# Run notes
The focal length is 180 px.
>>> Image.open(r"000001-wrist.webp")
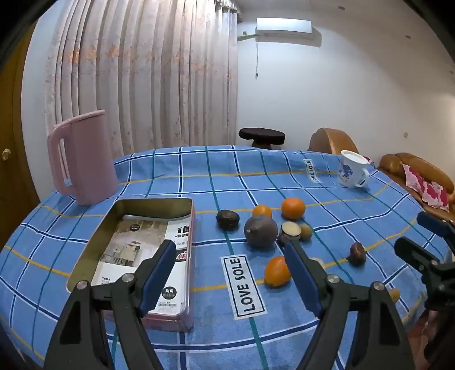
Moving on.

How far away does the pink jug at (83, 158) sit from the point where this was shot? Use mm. 282 mm
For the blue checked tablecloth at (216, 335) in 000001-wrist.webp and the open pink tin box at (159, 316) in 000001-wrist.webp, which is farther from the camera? The blue checked tablecloth
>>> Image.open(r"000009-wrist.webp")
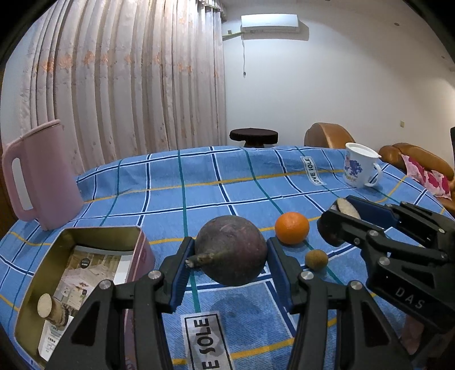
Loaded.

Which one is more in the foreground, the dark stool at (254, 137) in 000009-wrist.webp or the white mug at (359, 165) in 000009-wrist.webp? The white mug
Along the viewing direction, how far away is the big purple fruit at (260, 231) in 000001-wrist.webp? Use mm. 235 mm
